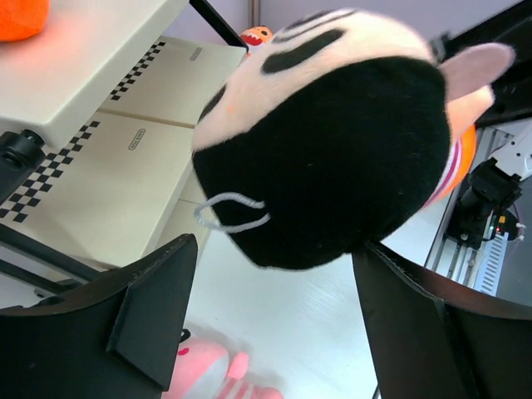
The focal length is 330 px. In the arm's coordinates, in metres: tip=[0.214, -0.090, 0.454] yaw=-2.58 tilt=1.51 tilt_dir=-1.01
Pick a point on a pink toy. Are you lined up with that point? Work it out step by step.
Pink toy: pixel (205, 374)
Where the gripper would land if lowered straight down: (272, 241)
Error right in the image ≈ -0.090 m
Error up in the image ≈ -0.006 m
Image right, in the arm's axes = (cos(yaw), sin(yaw)) = (cos(-2.58), sin(-2.58)) = (-0.846, -0.533)
Image up, in the arm's axes = (-sin(yaw), cos(yaw)) = (0.533, -0.846)
Move = error right × image right + error up × image up = -0.090 × (-0.846, -0.533) + (-0.006) × (0.533, -0.846) = (0.073, 0.053) m
Target = tip + move = (0.214, -0.090) + (0.073, 0.053) = (0.287, -0.037) m
Length of the move = √(0.073² + 0.053²) = 0.090 m
Lined up (within 0.02 m)? 0.090 ≥ 0.02, so no
